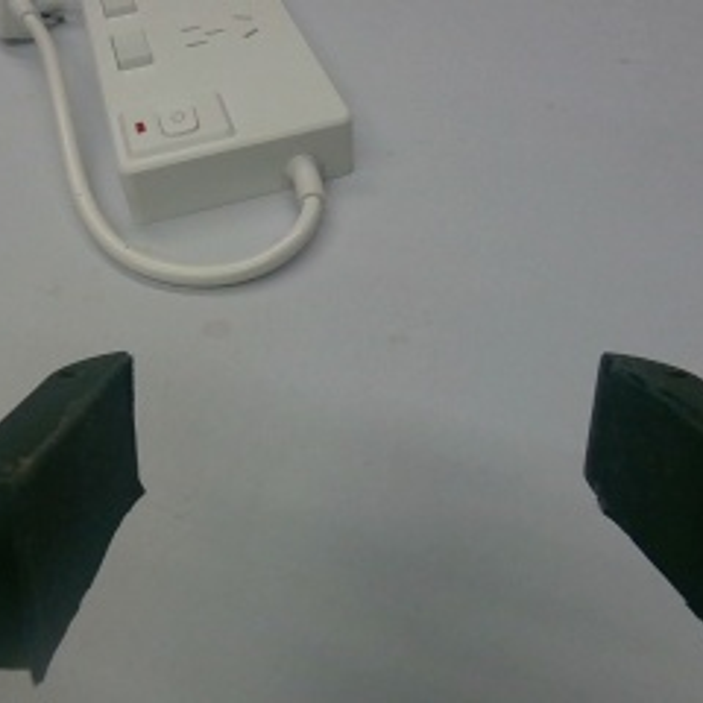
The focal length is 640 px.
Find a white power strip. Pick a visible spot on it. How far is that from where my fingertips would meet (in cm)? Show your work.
Where the fingertips would meet: at (353, 387), depth: about 11.2 cm
White power strip: at (224, 103), depth: about 23.6 cm
Forward = object depth - fingertip depth = 23.6 - 11.2 = 12.4 cm
Right of the fingertips: about -3.8 cm
Down from the fingertips: about -9.8 cm
Straight-line distance = sqrt(forward^2 + right^2 + down^2) = sqrt(12.4^2 + (-3.8)^2 + (-9.8)^2) = 16.3 cm
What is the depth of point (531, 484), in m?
0.171
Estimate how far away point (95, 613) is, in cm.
15.6
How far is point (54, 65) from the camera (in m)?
0.268
